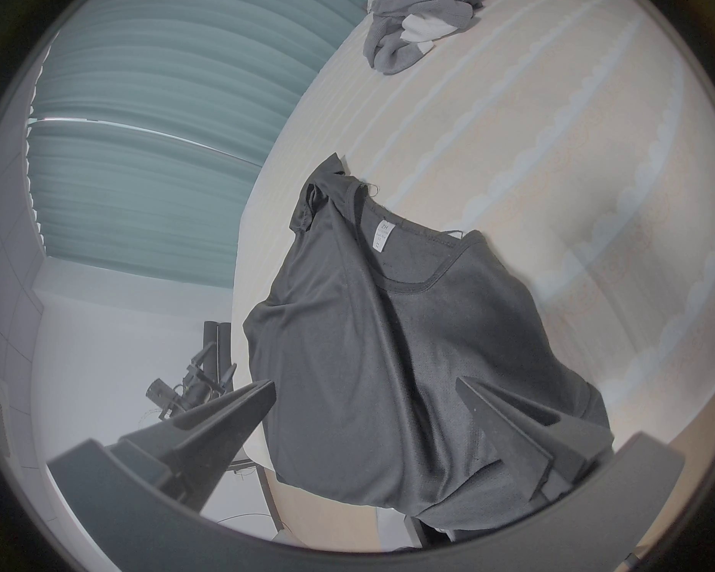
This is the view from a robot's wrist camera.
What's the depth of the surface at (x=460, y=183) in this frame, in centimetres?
14.3 centimetres.

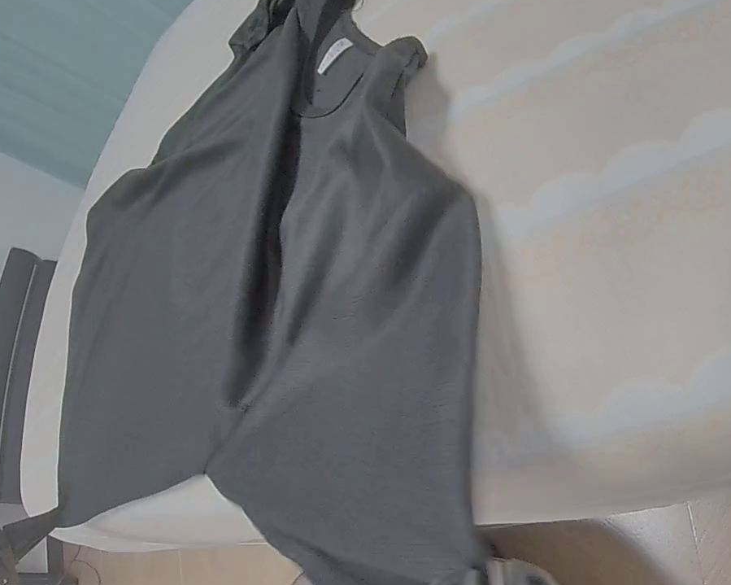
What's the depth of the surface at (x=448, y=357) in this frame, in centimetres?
13.4 centimetres.

